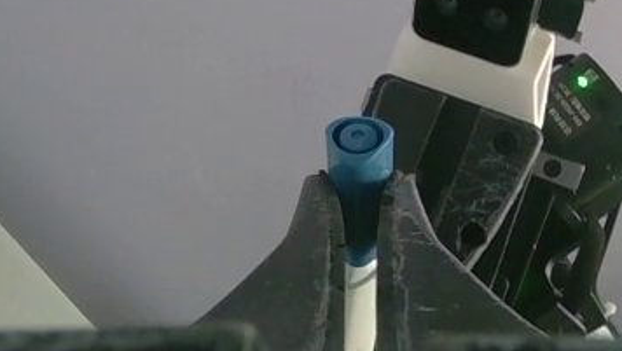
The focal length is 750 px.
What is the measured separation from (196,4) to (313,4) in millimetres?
115

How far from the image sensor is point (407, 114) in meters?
0.243

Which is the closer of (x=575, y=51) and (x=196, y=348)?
(x=196, y=348)

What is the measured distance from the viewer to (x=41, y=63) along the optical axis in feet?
2.508

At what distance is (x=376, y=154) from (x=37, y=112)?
712 millimetres

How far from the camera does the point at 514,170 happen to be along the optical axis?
0.231 m

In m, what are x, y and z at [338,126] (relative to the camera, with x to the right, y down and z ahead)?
(0.005, -0.009, 0.139)

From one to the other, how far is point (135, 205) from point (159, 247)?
0.172 feet

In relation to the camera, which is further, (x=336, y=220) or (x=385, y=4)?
(x=385, y=4)

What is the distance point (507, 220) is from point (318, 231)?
15.8 centimetres

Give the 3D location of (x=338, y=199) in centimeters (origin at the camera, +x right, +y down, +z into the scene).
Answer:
(0.5, 0.4, 13.1)

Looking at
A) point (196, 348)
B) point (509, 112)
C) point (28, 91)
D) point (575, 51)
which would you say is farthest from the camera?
point (28, 91)

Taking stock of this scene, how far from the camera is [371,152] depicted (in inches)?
5.20

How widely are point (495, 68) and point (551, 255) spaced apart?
12.3 centimetres

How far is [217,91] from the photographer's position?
0.763 meters

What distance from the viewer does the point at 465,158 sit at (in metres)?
0.235

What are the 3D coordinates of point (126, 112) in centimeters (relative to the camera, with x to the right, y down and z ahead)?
(-18.5, -6.5, 77.6)

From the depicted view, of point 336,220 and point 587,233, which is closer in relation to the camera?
point 336,220

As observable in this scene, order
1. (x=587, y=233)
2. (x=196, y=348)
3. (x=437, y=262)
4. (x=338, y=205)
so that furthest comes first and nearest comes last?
(x=587, y=233)
(x=338, y=205)
(x=437, y=262)
(x=196, y=348)

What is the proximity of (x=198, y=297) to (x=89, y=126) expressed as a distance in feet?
0.709

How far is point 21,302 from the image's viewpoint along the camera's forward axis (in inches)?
28.02

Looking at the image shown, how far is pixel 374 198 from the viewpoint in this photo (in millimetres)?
132

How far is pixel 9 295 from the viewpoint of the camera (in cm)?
70.4
